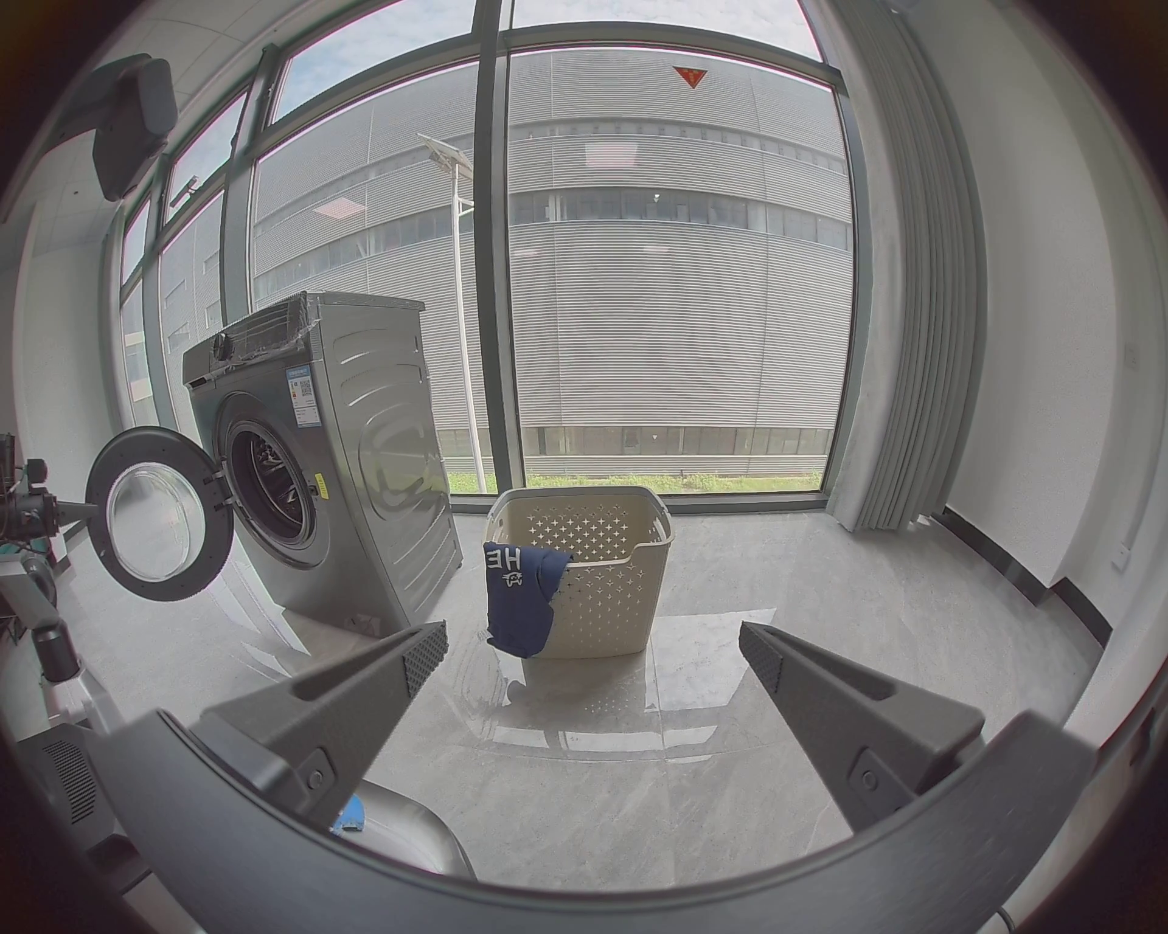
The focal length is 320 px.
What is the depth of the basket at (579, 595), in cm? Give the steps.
Actual size ~ 41.7 cm
Edges: (577, 488), (581, 658)
Size in the image = sqrt((581 - 577)**2 + (658 - 488)**2) = 170 px
Depth = focal length * actual size / size in the image = 320 * 41.7 / 170 = 78.5 cm
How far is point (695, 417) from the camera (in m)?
1.240
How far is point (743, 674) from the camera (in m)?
0.618
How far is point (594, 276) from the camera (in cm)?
103.2
